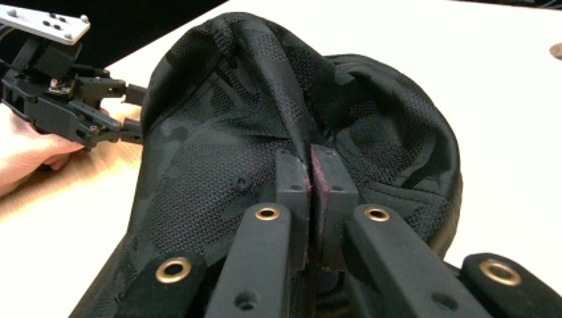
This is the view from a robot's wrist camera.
Q1. Where in the image do you see the cap, and how far from the camera (in inches)? Answer "null" if you can't see it.
A1. (219, 164), 4 in

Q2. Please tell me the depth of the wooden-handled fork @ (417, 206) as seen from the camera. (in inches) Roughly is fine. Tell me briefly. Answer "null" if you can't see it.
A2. null

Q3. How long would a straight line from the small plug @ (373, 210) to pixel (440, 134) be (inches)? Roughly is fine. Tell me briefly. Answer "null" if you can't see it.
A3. null

